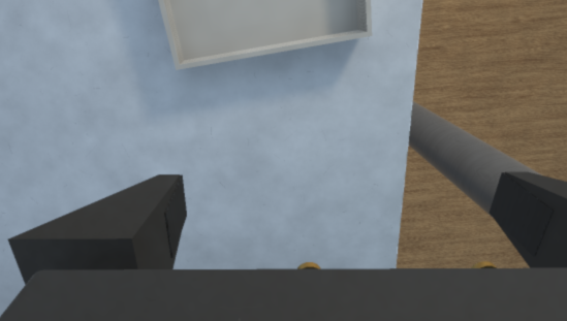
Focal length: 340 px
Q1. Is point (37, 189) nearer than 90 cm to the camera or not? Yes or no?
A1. yes

